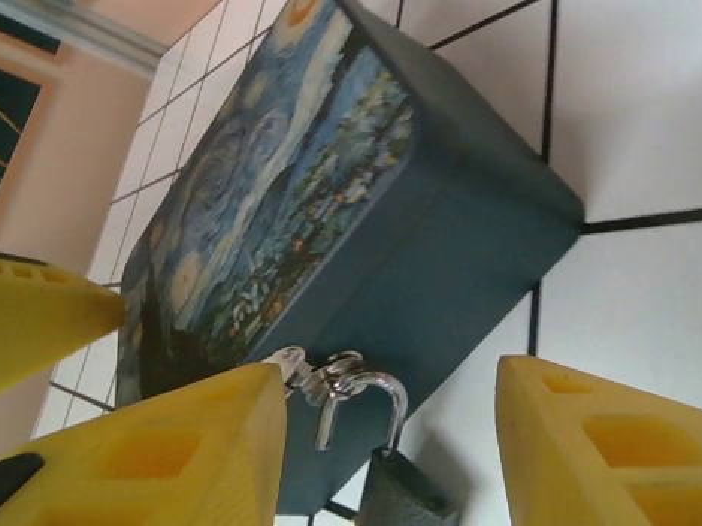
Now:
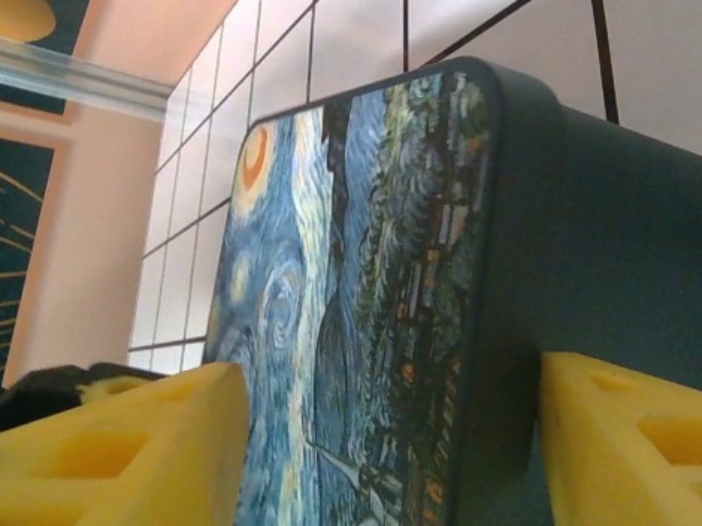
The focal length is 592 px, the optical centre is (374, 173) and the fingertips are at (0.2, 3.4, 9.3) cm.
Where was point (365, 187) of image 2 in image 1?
[338, 118]
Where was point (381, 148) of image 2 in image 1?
[358, 103]
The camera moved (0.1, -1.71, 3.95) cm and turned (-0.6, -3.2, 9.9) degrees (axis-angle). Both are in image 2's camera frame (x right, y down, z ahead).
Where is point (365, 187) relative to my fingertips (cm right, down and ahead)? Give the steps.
In image 1: (338, 118)
Lens distortion: small
With the camera's turn undone = (338, 118) rotated by (0.6, 3.2, -9.9) degrees = (361, 116)
Shift in y = 116 − 187 = -71 px
Pixels from centre = 116 − 173 = -57 px
Depth = (focal length × move down − pixels from centre × move ahead) / shift = (592 × (-1.71) − (-57) × 3.95) / (-71) = (-1012.32 − (-225.15)) / (-71) = -787.17 / (-71) = 11.1 cm
Right of the camera = (x − centre x) × depth / focal length = (365 − 374) × 11.1 / 592 = -0.2 cm
Down from the camera = (y − centre y) × depth / focal length = (187 − 173) × 11.1 / 592 = 0.3 cm
Offset = (right, down, depth) − fingertips = (-0.2, 0.3, 11.1) − (0.2, 3.4, 9.3) = (-0.4, -3.1, 1.8) cm
Between the fingers? no
